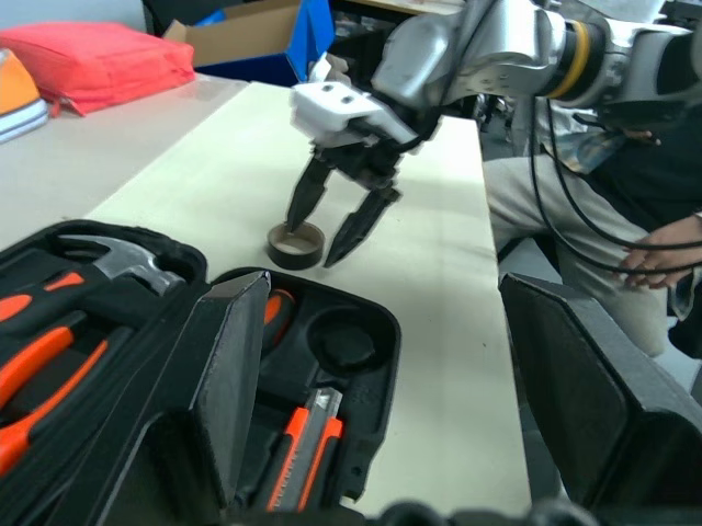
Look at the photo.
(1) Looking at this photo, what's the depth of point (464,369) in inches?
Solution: 12.1 inches
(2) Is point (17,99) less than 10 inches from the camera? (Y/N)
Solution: N
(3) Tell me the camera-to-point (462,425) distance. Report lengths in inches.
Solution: 10.6 inches
